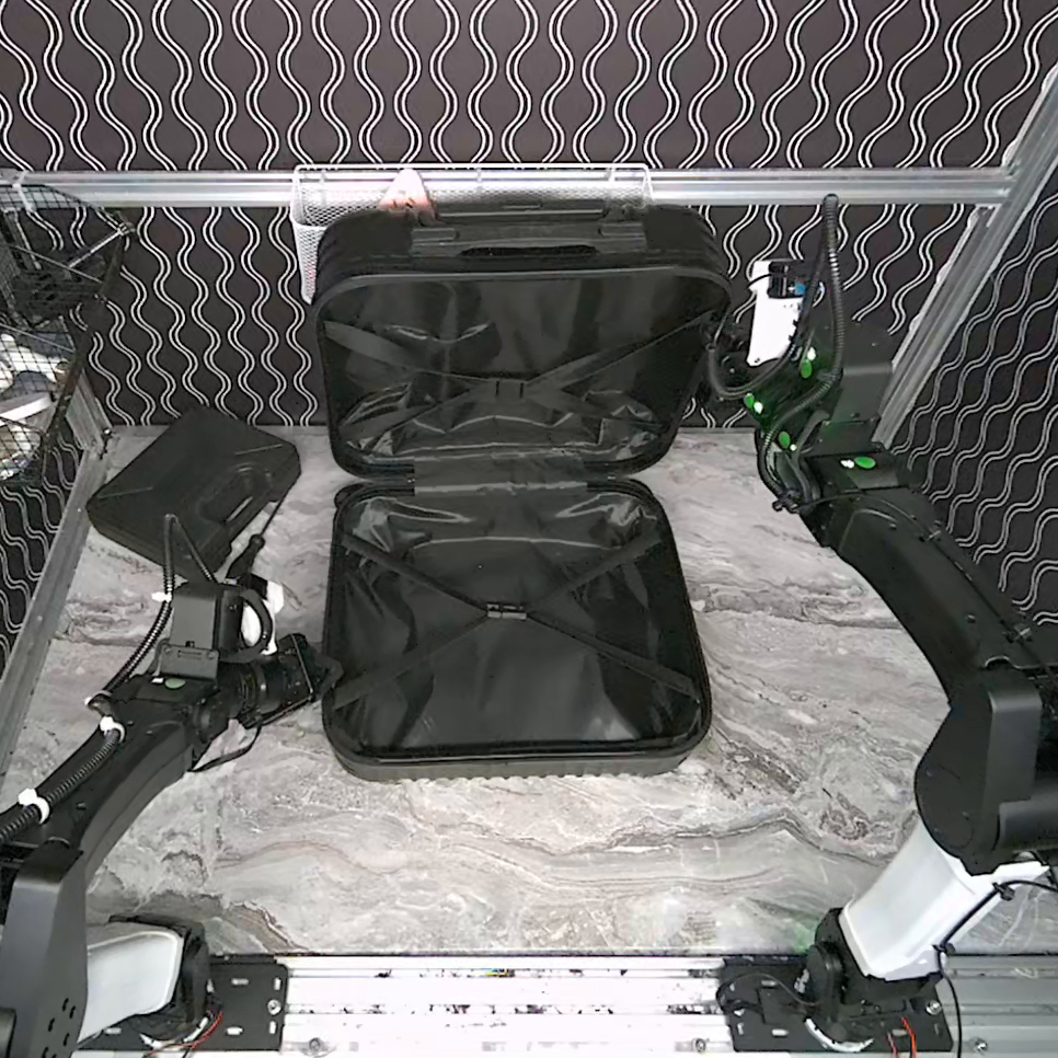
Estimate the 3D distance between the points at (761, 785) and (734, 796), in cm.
3.4
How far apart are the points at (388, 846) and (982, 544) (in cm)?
80.9
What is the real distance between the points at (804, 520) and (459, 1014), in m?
0.548
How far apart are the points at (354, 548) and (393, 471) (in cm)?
11.5
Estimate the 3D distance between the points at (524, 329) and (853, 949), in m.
0.670
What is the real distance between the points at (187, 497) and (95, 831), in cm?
61.4
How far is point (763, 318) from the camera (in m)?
0.726
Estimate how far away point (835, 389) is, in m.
0.634
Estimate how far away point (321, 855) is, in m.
0.848
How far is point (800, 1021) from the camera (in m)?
0.744
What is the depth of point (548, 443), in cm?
105.6
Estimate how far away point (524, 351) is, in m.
0.972
